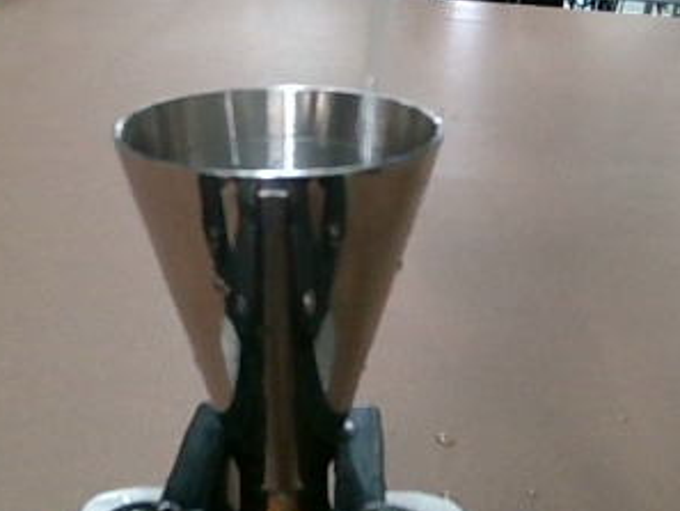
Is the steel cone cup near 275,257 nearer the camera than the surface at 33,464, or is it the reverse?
the steel cone cup near 275,257
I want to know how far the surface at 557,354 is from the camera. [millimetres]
385 millimetres
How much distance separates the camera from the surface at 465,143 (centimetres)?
64.6 centimetres
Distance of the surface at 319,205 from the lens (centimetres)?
10.4 centimetres
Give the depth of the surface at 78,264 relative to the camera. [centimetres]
43.0 centimetres
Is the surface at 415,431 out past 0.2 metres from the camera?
yes
